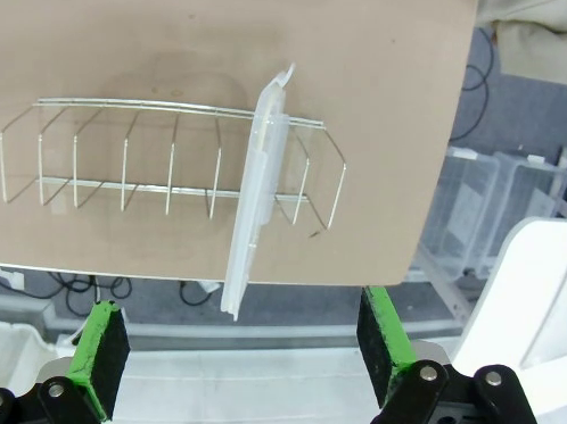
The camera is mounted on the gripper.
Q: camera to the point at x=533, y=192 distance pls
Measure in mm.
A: 1631
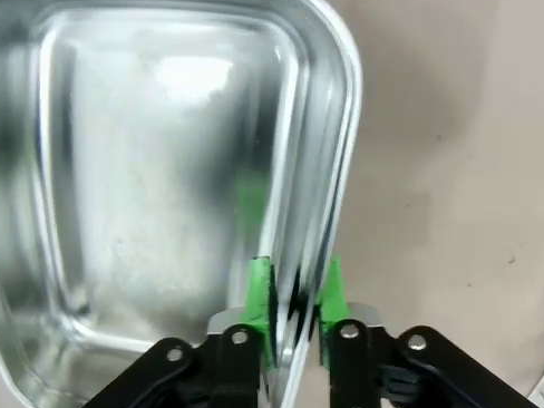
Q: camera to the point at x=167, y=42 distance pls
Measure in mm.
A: 140
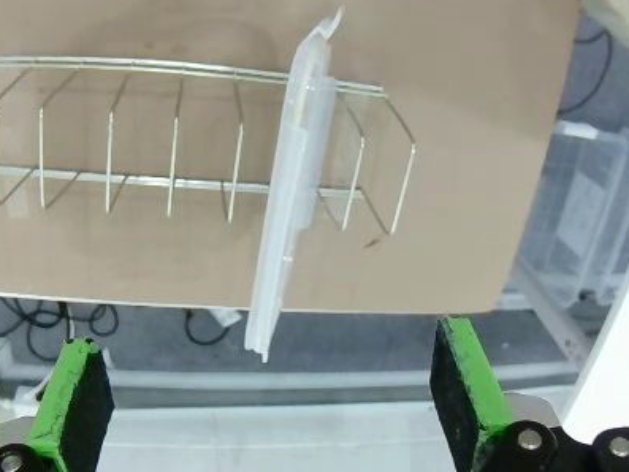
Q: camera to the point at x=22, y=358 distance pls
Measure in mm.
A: 1566
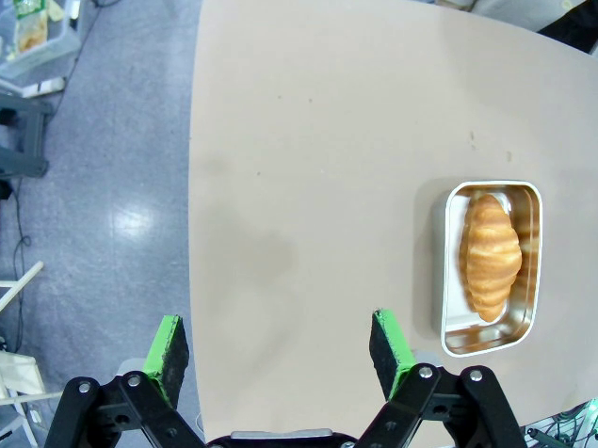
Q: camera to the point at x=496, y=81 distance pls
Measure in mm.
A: 351
